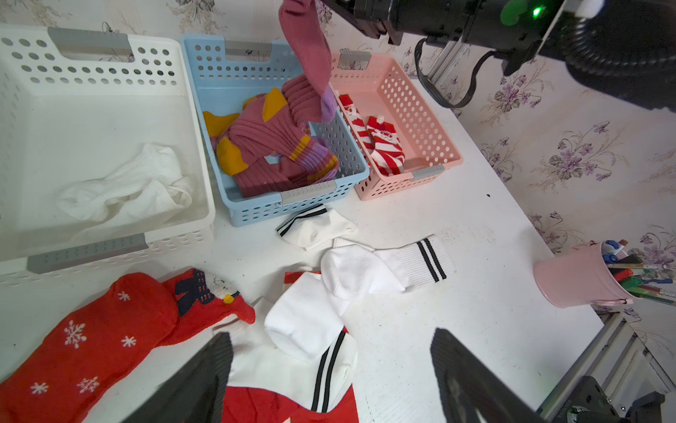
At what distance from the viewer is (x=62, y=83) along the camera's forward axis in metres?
0.336

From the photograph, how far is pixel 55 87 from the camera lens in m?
0.336

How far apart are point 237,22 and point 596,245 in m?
0.756

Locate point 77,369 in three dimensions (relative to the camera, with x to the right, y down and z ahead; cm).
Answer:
(-24.0, 14.1, 22.1)

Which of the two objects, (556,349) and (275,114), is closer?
(275,114)

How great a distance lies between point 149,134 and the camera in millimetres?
363

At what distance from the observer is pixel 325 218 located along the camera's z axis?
0.363m

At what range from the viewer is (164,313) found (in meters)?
0.254

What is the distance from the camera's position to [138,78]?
1.213 ft

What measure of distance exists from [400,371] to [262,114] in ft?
1.325

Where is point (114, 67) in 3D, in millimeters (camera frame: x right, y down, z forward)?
(-323, -194, 348)

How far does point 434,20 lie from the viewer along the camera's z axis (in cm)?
18.7

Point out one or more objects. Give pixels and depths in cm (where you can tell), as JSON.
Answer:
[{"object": "white basket", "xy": [193, 121]}, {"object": "maroon-purple sock", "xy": [307, 47], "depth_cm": 28.4}, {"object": "blue basket", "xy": [216, 69], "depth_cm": 41.6}, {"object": "pink basket", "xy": [413, 98], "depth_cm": 52.1}, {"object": "red socks", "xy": [102, 337], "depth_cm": 22.9}]

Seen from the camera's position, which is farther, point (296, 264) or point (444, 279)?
point (444, 279)

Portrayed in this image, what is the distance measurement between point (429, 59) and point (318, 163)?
59.4 cm

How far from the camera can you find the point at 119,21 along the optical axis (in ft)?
1.213

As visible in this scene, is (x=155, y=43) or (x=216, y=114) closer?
(x=155, y=43)

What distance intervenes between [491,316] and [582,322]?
240 mm
